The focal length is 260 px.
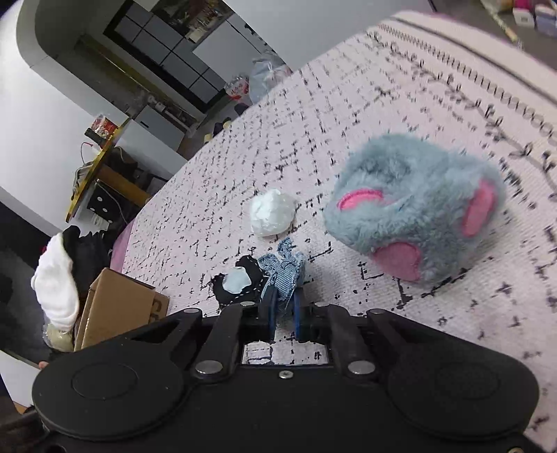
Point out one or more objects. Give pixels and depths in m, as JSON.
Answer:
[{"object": "denim toy", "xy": [284, 275], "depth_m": 0.143}, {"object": "grey plush", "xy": [414, 213], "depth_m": 0.100}, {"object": "yellow-edged table", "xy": [97, 167], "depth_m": 0.808}]

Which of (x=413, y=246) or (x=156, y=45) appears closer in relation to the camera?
(x=413, y=246)

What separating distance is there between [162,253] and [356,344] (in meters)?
0.440

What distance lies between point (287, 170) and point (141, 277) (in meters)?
0.374

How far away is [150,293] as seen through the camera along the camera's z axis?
0.933ft

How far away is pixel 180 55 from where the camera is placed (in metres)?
2.434

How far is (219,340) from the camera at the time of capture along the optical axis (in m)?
0.069

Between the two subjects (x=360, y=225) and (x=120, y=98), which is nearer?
(x=360, y=225)

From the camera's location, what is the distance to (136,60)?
2339mm

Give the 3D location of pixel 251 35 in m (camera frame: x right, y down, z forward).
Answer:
(-0.328, -1.854, 1.956)

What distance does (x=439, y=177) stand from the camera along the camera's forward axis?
9.7cm

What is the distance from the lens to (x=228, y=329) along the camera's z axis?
0.077 m

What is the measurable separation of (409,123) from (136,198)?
3.980 ft

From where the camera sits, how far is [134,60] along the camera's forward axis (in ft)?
7.655

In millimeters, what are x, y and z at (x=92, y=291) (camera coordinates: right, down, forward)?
(-323, 103, 336)

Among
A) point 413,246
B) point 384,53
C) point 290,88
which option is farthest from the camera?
point 290,88

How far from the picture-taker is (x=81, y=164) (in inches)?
55.79

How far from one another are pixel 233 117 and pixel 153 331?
2.337 metres
